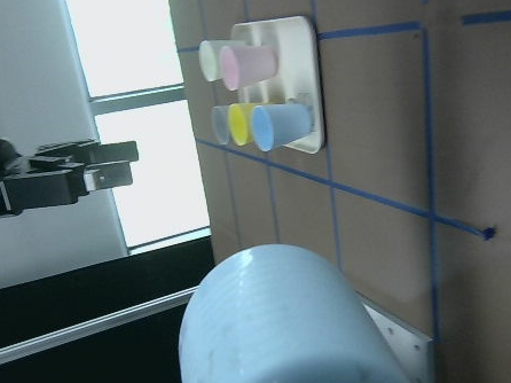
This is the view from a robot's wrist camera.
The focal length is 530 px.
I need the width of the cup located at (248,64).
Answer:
0.065 m, roughly.
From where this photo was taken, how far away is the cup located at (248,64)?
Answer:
About 0.931 m.
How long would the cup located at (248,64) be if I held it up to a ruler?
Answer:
Roughly 0.101 m at its longest.
